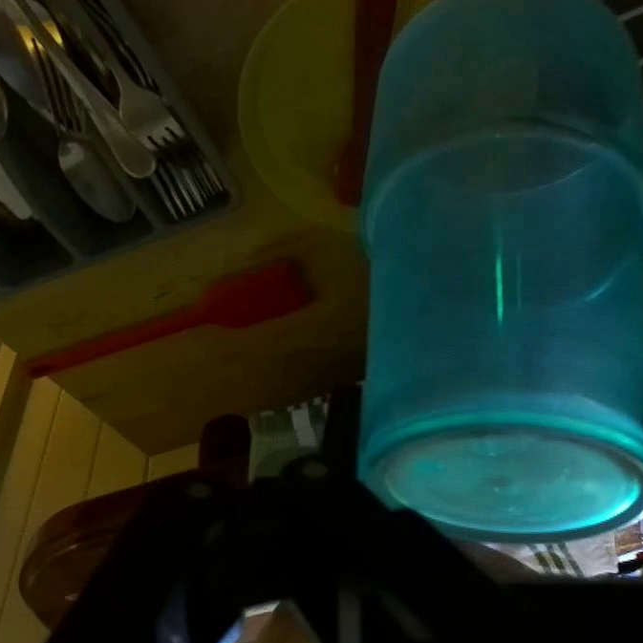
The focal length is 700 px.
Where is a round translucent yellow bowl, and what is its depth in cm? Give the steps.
Location: (296, 79)
Opposite edges: (238, 115), (351, 115)
Size in pixels = 351 − 238 = 113 px
True size ≈ 7.1 cm
Distance = focal length × true size ÷ size in pixels = 700 × 7.1 ÷ 113 = 44.0 cm
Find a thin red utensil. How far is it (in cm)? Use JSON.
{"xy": [258, 294], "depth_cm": 56.2}
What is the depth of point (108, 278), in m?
0.543
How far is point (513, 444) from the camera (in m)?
0.137
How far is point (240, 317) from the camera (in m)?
0.580
